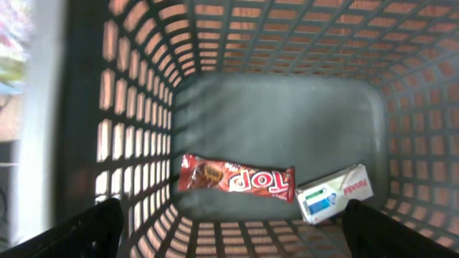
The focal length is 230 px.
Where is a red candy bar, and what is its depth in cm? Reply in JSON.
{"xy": [228, 176], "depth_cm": 34.9}
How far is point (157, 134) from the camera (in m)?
0.289
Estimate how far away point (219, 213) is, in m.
0.358
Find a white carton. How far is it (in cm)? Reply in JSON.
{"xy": [324, 196], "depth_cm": 34.3}
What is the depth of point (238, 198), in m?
0.363
